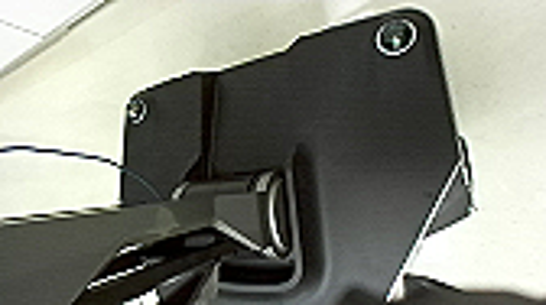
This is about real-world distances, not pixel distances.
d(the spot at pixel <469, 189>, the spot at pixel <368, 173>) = 0.129 m.
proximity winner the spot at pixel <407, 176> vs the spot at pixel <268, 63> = The spot at pixel <407, 176>.
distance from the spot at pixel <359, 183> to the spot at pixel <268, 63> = 0.302 m.
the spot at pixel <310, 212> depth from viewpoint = 0.428 m.
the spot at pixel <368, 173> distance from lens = 0.412 m.
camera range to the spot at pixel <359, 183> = 0.414 m.
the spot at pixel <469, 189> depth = 0.387 m.
